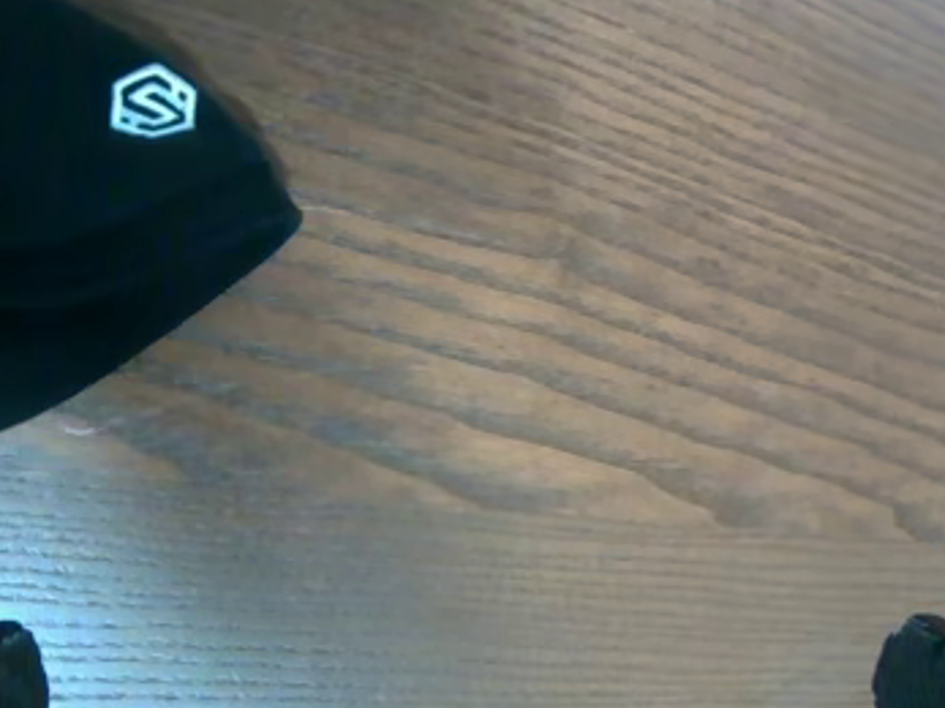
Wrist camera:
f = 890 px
<question>gripper aperture needed for the small white logo located at (151,93) (cm)?</question>
<answer>1.7 cm</answer>
<question>From this vantage point, how far off is the small white logo located at (151,93) (cm)?</question>
<answer>19.0 cm</answer>
